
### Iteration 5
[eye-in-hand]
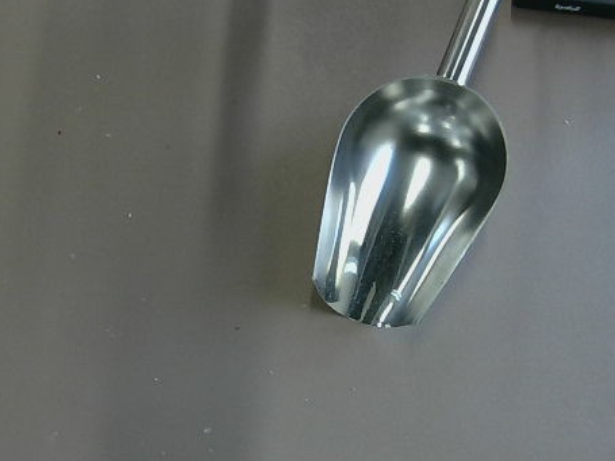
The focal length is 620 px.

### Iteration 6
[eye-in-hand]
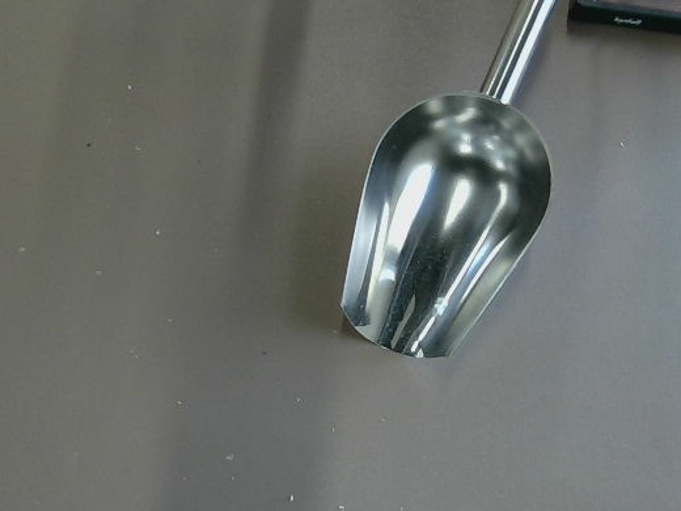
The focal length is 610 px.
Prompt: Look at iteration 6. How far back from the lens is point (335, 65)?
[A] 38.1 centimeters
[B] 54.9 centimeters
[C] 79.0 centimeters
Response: A

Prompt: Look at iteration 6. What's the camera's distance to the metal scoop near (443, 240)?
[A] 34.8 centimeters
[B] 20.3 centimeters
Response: A

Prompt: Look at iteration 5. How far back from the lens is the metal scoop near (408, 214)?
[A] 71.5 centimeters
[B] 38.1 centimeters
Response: B

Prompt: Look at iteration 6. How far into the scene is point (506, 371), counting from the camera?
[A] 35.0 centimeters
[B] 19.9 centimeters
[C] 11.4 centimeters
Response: A

